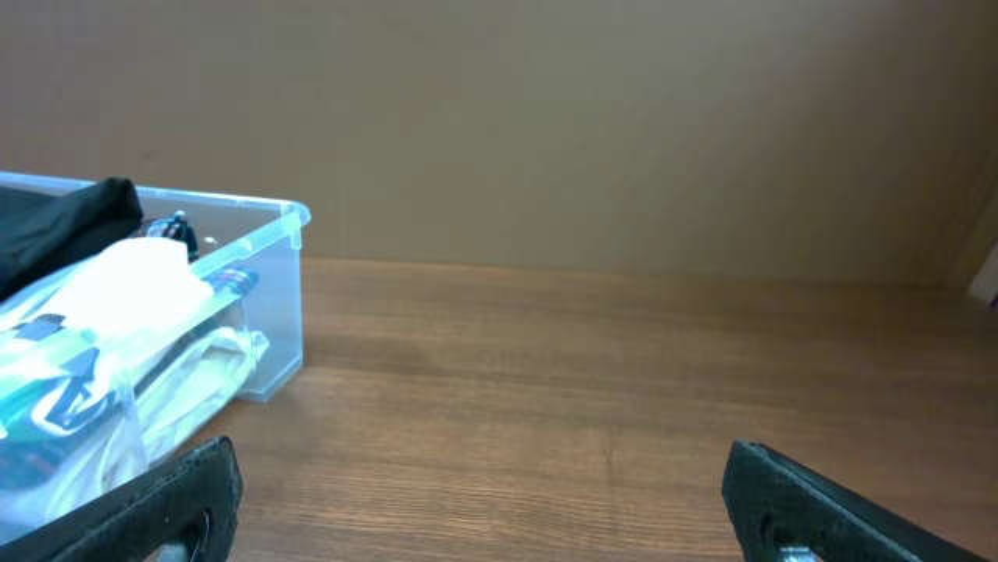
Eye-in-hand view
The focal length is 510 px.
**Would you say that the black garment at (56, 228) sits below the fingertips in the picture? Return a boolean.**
False.

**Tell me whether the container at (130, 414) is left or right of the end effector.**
Going by the photo, left.

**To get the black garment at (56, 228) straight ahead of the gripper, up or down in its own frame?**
The gripper should go down.

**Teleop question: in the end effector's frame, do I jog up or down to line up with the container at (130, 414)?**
Go down.

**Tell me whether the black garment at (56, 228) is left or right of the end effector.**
Going by the photo, left.

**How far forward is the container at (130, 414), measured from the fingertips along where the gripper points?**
156 mm ahead.

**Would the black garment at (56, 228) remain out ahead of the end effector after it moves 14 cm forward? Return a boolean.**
True

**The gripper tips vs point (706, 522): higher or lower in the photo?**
In the photo, the gripper tips appear higher than point (706, 522).

